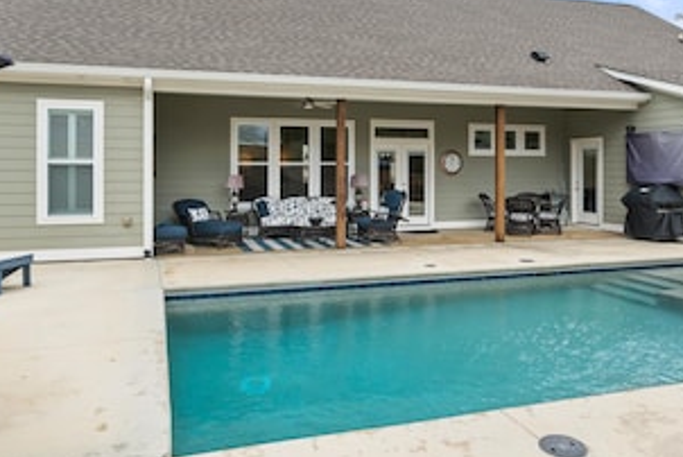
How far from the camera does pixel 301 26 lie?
1163 cm

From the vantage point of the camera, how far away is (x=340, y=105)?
1018 cm

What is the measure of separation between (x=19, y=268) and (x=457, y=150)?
29.5ft

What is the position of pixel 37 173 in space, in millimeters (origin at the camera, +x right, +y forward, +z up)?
(-4368, 8841, 836)

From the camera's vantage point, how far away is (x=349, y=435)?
3.78 m

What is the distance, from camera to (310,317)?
23.8 ft

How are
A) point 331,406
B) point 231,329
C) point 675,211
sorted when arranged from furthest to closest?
1. point 675,211
2. point 231,329
3. point 331,406

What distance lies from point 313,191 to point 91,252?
4818 millimetres

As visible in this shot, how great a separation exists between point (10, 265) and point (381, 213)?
6.14m

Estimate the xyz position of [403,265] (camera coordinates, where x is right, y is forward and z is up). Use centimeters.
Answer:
(90, 906, -49)

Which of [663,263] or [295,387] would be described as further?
[663,263]

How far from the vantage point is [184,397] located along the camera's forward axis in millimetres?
5045

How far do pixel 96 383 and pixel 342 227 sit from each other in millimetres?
6671

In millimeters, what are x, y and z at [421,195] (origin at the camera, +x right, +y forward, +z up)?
(1734, 13320, 769)

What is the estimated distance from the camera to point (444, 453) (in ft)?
11.5

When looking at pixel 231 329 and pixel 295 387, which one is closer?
pixel 295 387

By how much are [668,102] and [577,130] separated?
95.5 inches

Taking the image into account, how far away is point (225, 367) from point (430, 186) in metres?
8.44

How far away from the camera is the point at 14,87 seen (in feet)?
28.2

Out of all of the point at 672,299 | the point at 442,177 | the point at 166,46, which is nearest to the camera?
the point at 672,299

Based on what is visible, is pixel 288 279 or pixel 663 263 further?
pixel 663 263

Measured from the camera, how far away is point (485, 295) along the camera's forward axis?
8224mm

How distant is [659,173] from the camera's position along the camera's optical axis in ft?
37.9
